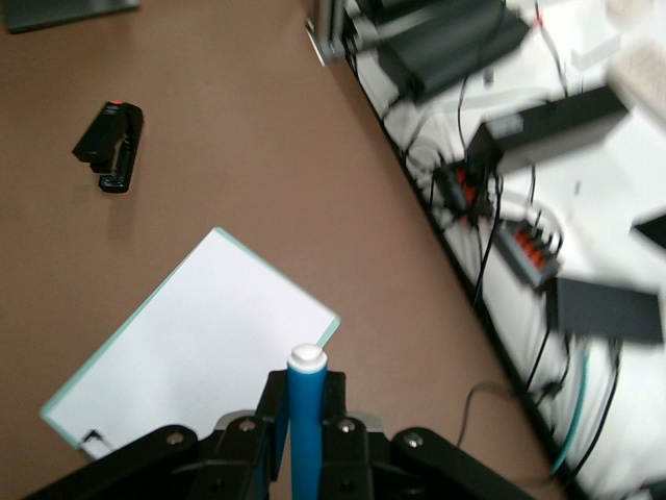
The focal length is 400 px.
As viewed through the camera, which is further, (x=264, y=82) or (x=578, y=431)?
(x=264, y=82)

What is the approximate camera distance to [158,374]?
497mm

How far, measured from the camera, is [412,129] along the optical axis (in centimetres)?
65.1

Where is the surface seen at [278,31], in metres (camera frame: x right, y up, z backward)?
(-0.100, 0.384, -0.697)

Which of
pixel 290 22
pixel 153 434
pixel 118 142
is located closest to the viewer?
pixel 153 434

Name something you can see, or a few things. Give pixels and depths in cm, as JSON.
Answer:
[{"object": "blue marker", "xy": [306, 421], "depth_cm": 14.8}]

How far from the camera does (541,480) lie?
490 mm

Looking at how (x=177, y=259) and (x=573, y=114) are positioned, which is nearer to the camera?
(x=177, y=259)

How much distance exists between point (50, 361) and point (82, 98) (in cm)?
40.1

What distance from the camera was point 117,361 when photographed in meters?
0.498

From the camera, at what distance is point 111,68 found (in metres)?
0.647

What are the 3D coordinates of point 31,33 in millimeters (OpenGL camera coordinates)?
(-500, 359, -658)

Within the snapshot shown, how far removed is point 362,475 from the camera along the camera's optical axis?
91 millimetres

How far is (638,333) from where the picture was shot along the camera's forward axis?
1.770 feet

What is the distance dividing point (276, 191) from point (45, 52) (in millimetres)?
453

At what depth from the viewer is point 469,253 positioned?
1.941 feet

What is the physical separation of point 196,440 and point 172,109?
0.625 metres

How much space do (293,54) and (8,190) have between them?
479 mm
